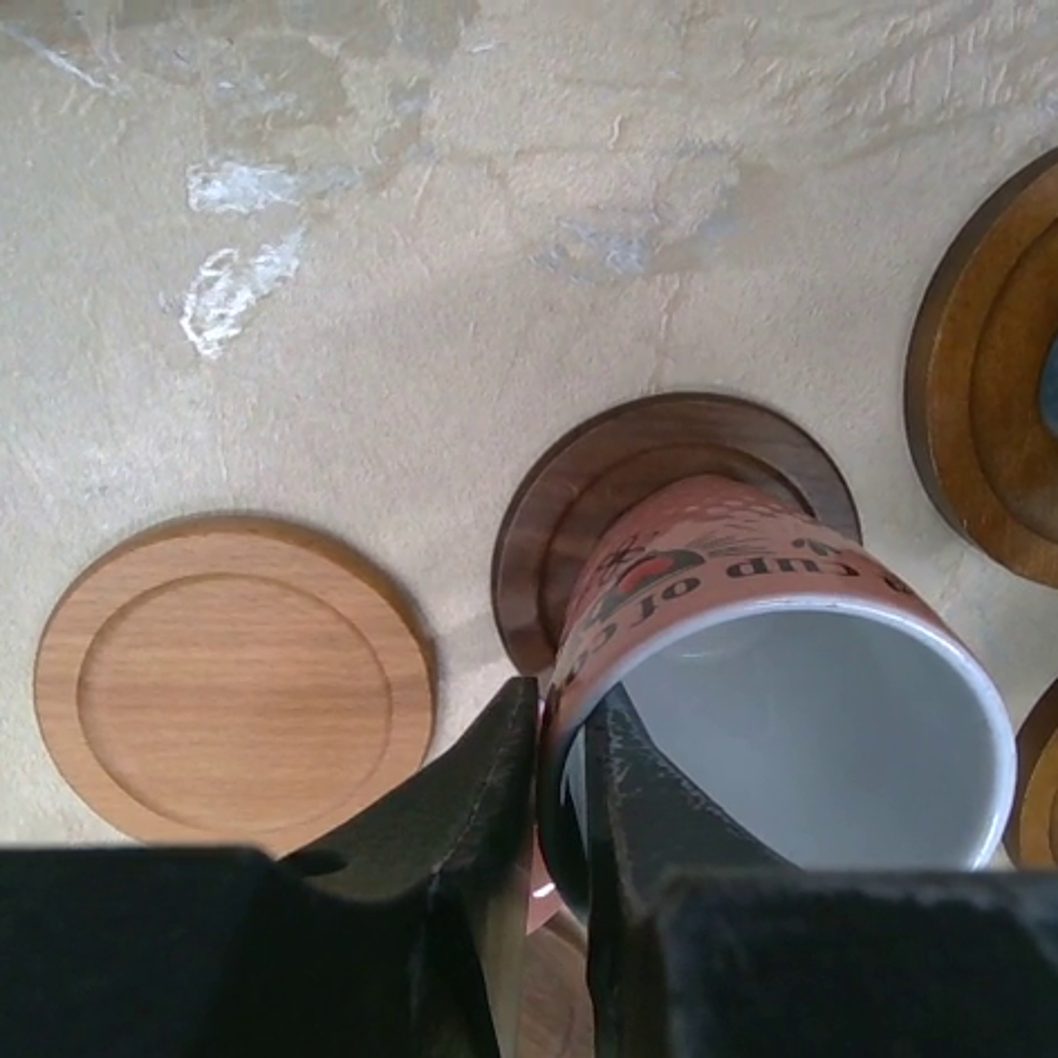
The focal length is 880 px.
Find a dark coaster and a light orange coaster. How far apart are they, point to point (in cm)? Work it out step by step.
Dark coaster: pixel (657, 449), depth ≈ 19.8 cm
Light orange coaster: pixel (231, 675), depth ≈ 20.2 cm
Offset across the image ≈ 11.1 cm
Depth offset = 20.2 - 19.8 = 0.4 cm
Straight-line distance = sqrt(offset across the image^2 + depth offset^2) = sqrt(11.1^2 + 0.4^2) = 11.1 cm
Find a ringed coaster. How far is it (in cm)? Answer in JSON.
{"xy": [982, 337], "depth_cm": 19.6}
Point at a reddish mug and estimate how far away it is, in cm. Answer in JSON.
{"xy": [747, 583], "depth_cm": 11.7}
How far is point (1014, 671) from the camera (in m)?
0.239
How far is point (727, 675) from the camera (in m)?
0.191
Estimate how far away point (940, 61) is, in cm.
18.3
